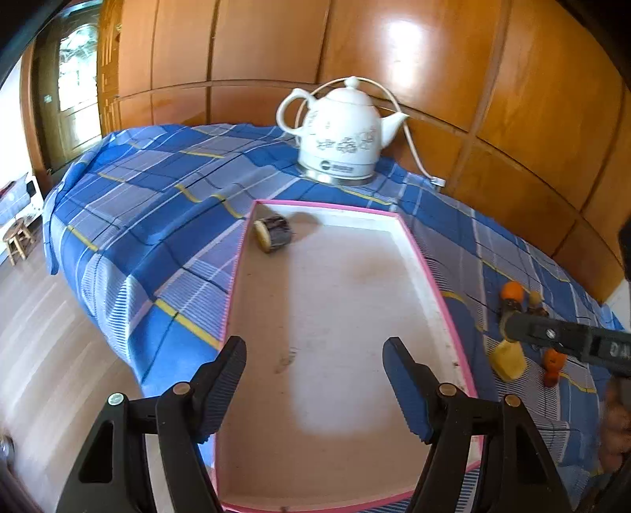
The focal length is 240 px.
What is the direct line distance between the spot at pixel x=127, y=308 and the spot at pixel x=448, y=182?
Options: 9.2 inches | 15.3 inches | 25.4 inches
25.4 inches

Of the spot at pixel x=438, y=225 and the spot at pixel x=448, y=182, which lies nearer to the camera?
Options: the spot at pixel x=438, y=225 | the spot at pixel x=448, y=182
the spot at pixel x=438, y=225

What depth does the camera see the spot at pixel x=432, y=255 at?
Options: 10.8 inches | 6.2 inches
10.8 inches

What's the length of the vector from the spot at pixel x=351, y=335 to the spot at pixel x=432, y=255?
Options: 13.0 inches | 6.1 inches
6.1 inches

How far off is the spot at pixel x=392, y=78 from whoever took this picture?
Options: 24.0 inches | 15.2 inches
15.2 inches

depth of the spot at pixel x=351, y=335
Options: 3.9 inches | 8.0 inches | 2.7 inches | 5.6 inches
8.0 inches

